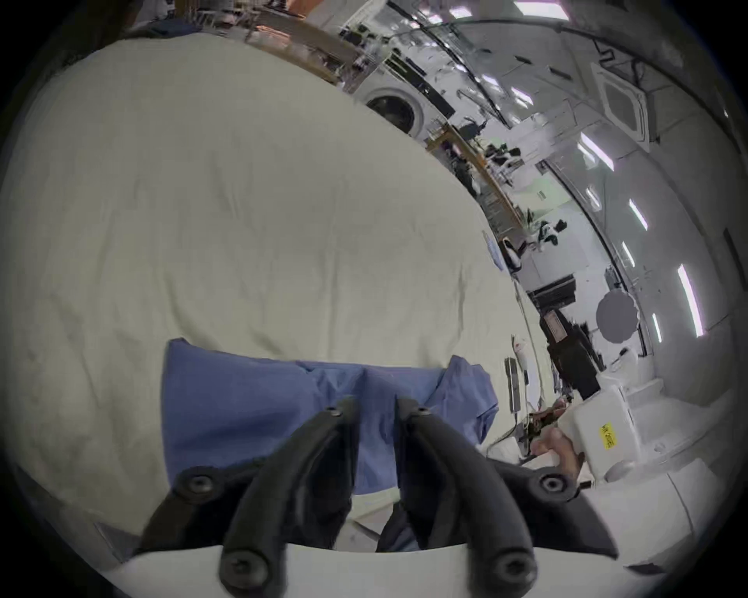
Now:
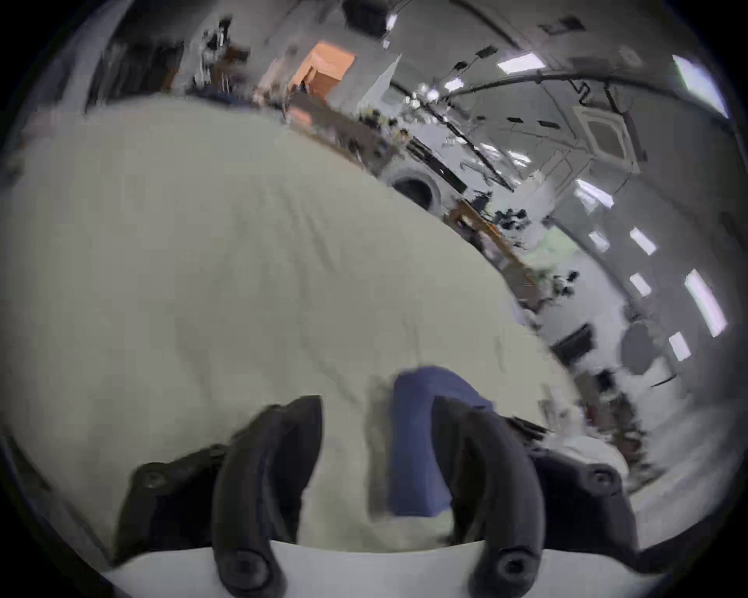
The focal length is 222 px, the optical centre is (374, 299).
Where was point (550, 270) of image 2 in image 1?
[539, 215]
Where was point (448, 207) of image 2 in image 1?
[432, 132]
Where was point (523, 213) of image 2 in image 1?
[517, 151]
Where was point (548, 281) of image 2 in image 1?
[535, 225]
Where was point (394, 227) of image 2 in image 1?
[338, 145]
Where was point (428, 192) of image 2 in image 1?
[410, 113]
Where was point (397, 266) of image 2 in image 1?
[323, 192]
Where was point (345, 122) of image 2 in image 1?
[318, 38]
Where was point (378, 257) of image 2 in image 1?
[297, 182]
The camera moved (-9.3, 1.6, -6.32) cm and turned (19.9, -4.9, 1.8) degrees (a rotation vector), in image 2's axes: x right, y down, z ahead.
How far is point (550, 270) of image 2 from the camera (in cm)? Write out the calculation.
In image 1: (539, 215)
Lens distortion: too large to triangulate
Depth by eye ~ 402.4 cm
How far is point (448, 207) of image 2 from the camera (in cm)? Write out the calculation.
In image 1: (432, 132)
Lens distortion: too large to triangulate
Depth by eye ~ 157.6 cm
